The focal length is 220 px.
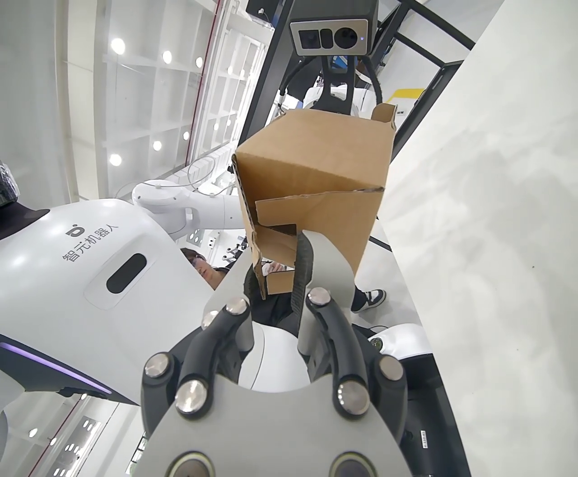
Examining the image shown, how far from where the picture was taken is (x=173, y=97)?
4208mm

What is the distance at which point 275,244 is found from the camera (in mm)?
134

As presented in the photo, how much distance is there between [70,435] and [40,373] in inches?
175.32

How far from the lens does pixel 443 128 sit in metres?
0.41

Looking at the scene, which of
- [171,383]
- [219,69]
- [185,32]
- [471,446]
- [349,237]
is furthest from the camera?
[219,69]

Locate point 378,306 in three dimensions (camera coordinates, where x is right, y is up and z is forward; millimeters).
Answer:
(565, -359, 1199)

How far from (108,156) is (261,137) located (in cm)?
449.4

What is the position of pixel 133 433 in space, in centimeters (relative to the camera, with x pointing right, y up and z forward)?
(-188.5, -254.7, 285.0)

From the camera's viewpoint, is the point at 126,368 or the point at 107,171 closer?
the point at 126,368

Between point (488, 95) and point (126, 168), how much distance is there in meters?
4.85

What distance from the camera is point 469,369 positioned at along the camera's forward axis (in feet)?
0.68

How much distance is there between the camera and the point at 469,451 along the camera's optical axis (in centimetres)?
17.4

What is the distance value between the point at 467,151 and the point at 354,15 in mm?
313

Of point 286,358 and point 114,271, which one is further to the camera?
point 286,358

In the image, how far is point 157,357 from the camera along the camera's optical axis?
70 mm

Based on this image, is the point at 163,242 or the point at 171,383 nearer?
the point at 171,383

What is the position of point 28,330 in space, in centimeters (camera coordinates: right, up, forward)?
(-25.5, -9.0, 21.5)

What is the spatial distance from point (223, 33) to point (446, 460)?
608.0 cm

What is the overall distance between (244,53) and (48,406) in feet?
23.45

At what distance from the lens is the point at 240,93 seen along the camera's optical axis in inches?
206.40

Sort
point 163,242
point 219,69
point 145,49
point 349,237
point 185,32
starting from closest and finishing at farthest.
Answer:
1. point 349,237
2. point 163,242
3. point 145,49
4. point 185,32
5. point 219,69

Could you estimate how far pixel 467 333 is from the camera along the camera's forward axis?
22.3 cm

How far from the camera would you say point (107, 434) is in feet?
9.28
